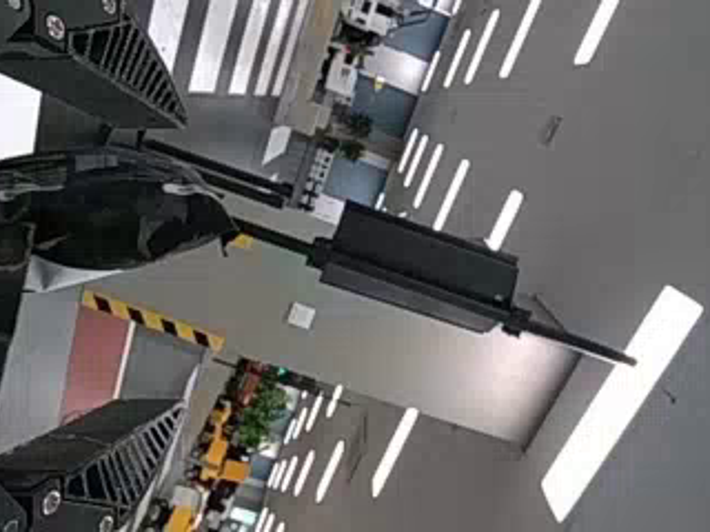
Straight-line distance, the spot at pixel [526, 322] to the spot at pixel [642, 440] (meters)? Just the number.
0.82
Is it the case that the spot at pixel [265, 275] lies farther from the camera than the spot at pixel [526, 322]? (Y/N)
Y
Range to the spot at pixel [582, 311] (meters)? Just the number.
2.74
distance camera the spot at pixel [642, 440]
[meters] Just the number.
1.97
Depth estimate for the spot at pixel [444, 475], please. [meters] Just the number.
3.62
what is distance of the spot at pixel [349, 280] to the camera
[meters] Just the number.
1.76
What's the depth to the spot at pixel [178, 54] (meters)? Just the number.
2.55
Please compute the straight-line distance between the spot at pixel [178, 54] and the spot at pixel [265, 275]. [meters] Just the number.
1.29
